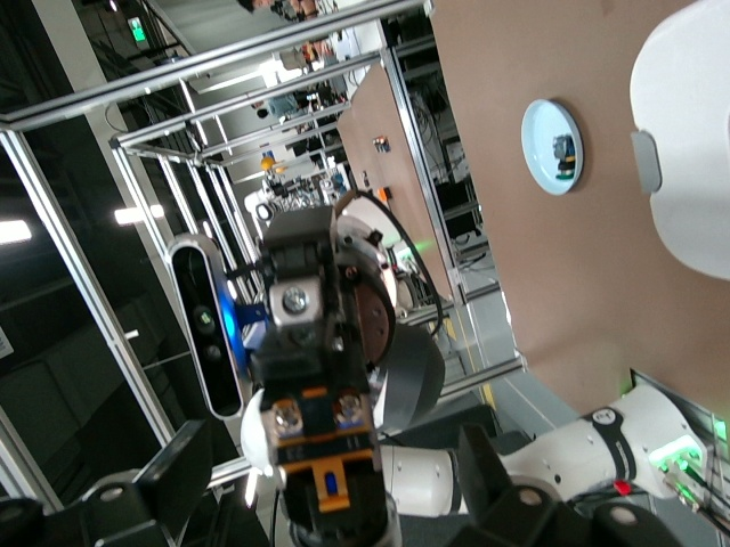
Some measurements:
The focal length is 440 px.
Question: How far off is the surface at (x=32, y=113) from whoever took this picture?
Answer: 1124 mm.

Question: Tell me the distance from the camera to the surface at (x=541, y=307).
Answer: 1188 mm.

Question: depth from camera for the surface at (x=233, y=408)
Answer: 277 mm.

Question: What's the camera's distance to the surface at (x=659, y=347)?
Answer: 766 mm.

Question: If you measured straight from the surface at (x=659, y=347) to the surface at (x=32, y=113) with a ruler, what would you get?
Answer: 1519 mm.

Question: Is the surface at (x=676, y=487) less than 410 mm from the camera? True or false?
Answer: False.

